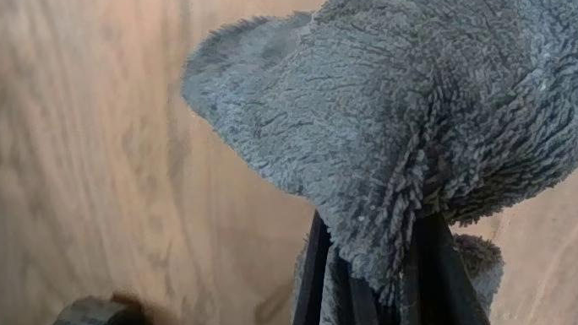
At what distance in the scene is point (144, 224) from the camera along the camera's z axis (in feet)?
1.878

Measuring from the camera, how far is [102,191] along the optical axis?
1.881 feet

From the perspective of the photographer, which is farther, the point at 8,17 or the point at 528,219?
the point at 8,17

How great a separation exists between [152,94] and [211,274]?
19.3 centimetres

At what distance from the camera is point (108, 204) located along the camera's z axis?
57.7cm

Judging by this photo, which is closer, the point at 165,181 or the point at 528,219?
the point at 528,219

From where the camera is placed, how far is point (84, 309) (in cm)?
56.5

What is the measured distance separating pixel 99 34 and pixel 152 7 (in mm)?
62

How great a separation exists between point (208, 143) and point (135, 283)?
0.203m

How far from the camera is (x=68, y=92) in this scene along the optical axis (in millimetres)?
542

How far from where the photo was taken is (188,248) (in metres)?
0.567

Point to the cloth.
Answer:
[430,77]

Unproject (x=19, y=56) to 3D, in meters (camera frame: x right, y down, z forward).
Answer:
(-0.251, -0.098, 0.544)

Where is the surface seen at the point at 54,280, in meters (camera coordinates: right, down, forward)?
(-0.272, 0.139, 0.646)

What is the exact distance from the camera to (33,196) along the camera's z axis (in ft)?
1.992

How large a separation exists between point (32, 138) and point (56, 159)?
0.030 metres

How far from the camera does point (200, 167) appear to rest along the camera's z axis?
20.66 inches
